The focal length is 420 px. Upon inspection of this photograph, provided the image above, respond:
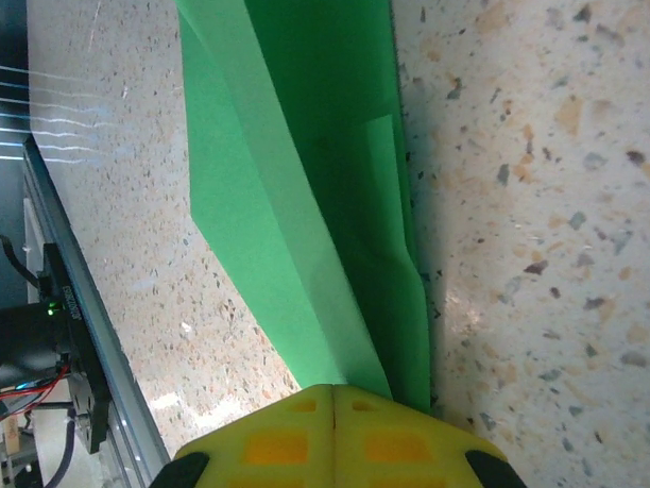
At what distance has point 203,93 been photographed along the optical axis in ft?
0.394

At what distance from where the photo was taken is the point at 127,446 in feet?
0.836

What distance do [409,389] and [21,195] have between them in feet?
2.141

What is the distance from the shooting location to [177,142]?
161 mm

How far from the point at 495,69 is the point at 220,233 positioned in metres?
0.089

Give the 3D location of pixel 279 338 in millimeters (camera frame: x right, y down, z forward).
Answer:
(-12, 26, 112)

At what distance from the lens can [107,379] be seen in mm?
280

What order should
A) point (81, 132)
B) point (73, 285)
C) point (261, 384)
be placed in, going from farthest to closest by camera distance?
point (73, 285) > point (81, 132) > point (261, 384)

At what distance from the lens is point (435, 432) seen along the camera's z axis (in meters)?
0.068

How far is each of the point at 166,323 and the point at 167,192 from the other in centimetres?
5.9

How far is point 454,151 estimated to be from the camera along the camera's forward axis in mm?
72

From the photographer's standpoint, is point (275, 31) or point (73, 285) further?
point (73, 285)

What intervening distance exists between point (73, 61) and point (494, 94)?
0.314 meters

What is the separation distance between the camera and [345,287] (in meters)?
0.080

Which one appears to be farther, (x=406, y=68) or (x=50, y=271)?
(x=50, y=271)

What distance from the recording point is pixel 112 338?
280 mm

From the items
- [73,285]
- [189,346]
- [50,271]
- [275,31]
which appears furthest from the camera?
[50,271]

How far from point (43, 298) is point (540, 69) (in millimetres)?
434

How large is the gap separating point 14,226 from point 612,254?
27.70 inches

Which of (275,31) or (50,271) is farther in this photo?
(50,271)

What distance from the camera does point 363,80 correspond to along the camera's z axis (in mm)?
83

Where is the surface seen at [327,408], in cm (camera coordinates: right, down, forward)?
(0.1, 3.1, 7.7)

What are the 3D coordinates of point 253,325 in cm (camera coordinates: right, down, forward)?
(-2.2, 2.5, 12.9)
